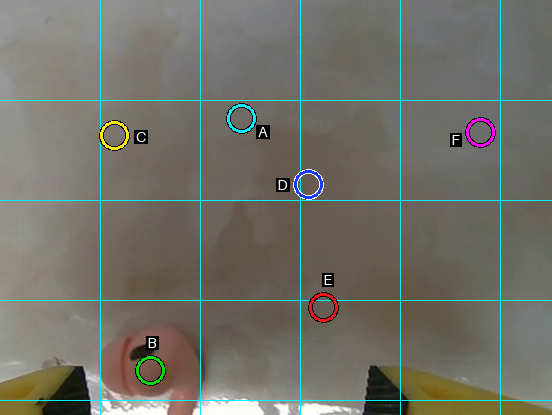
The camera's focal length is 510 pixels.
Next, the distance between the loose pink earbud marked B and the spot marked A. ~59 mm
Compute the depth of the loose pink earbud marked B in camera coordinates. ~108 mm
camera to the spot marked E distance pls ~121 mm
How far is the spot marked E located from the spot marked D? ~29 mm
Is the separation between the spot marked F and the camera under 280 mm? Yes
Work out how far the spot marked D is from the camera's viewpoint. ~118 mm
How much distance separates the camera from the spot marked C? ~116 mm
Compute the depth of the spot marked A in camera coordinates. ~116 mm
